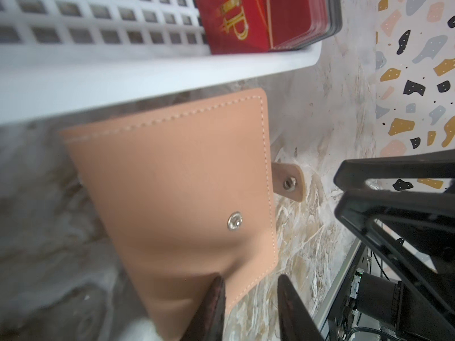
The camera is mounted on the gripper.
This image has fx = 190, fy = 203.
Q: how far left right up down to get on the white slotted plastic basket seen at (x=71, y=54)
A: Adjust 6.4 cm to the left and 9.4 cm up.
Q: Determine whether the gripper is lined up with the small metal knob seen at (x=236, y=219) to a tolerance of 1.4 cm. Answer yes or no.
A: No.
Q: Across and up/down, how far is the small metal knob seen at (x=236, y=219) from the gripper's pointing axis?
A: In gripper coordinates, pointing the fingers straight at the small metal knob seen at (x=236, y=219) calls for a shift of 0.7 cm to the left and 2.8 cm up.
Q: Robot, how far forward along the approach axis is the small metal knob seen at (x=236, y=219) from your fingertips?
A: Around 1.3 cm to go.
